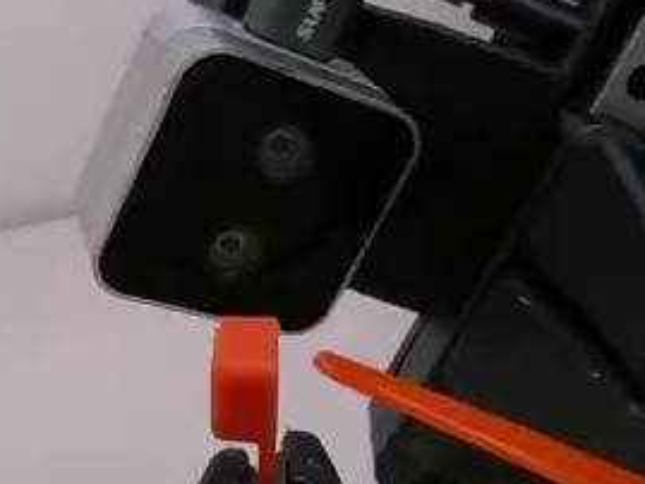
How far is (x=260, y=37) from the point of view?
137 mm

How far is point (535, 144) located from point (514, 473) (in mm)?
56

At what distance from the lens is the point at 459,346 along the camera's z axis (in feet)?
0.500

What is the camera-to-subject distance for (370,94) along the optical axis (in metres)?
0.142

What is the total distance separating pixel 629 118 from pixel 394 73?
1.54 inches

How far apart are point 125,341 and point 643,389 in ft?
2.149

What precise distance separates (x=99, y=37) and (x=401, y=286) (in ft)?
2.458

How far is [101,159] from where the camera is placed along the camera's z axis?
0.480ft

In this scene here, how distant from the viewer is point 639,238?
0.410ft

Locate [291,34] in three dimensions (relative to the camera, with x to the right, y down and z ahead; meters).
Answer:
(-0.005, -0.031, 0.138)

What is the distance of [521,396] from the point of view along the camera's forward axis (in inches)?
5.41

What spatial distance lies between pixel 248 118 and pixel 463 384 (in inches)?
2.12

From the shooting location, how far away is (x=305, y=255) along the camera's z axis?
149 millimetres

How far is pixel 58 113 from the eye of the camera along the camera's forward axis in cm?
88.5

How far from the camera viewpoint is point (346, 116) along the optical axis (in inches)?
5.50

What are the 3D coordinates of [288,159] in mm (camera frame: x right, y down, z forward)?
(-5, -12, 140)

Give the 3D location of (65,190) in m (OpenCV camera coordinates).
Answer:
(-0.257, -0.052, 0.925)
